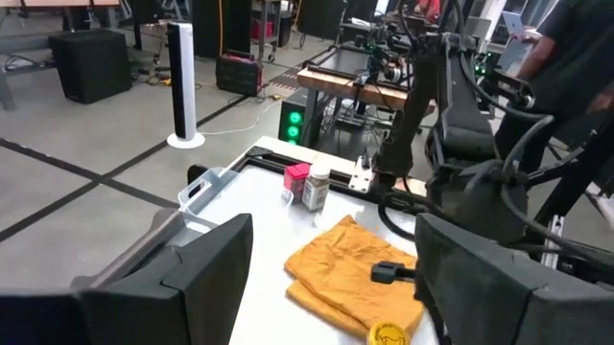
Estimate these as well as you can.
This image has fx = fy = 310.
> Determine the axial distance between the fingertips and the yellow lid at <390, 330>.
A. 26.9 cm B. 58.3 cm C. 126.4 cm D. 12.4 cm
A. 26.9 cm
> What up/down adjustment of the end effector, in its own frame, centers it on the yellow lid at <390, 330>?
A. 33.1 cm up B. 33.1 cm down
B. 33.1 cm down
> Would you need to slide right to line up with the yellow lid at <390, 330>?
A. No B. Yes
B. Yes
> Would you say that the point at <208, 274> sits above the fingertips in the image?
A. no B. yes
A. no
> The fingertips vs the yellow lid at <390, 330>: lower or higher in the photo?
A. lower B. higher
B. higher
